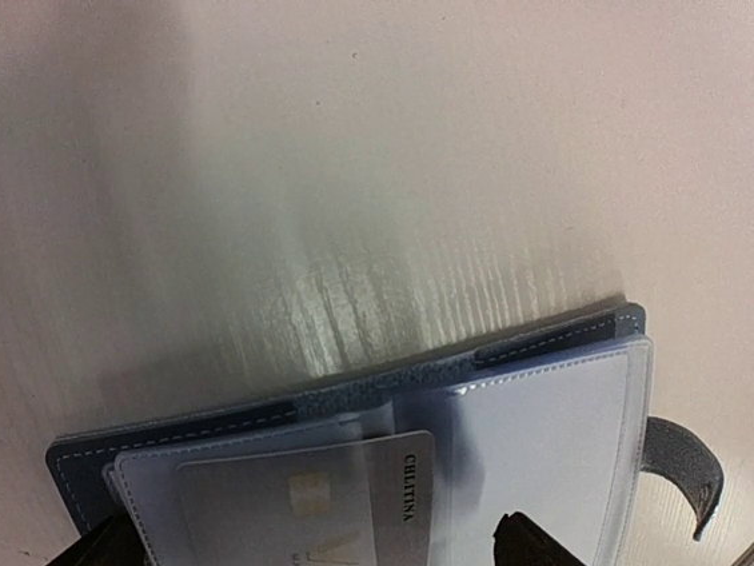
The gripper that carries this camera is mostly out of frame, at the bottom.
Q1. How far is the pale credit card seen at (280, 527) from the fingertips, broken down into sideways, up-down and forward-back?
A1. 0.7 cm to the left, 0.5 cm up and 0.2 cm forward

